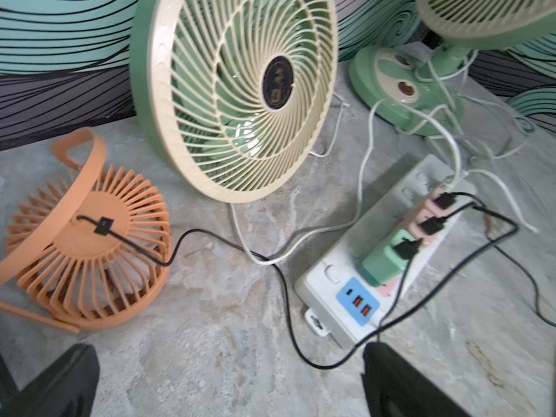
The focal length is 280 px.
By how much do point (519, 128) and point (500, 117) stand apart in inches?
1.40

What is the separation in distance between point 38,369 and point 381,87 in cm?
56.4

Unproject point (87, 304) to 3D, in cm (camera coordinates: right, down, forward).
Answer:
(-14.7, 6.9, 19.3)

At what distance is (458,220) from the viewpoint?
1.414ft

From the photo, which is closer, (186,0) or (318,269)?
(186,0)

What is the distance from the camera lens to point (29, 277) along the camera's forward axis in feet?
0.571

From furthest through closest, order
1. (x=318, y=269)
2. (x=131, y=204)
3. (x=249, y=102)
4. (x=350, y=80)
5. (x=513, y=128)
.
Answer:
(x=513, y=128), (x=350, y=80), (x=318, y=269), (x=249, y=102), (x=131, y=204)

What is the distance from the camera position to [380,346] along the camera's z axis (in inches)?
3.78

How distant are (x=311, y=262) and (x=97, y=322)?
0.217m

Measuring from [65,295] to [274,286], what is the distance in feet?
0.618

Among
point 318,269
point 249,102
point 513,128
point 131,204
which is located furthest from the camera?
point 513,128

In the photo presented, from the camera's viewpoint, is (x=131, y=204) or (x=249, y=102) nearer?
(x=131, y=204)

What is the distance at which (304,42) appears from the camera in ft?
0.896

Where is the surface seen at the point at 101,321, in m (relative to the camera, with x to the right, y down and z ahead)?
(-0.145, 0.087, 0.208)

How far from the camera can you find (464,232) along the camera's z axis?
1.383ft

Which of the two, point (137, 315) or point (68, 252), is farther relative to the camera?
point (137, 315)

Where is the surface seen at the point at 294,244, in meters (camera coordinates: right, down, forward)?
(0.015, 0.037, 0.317)

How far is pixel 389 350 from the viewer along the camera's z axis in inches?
3.76

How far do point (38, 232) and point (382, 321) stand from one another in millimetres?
289

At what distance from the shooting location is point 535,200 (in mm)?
504

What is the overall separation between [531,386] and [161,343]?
0.373 m

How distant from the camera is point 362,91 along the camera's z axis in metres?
0.506

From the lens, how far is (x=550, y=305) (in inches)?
15.78
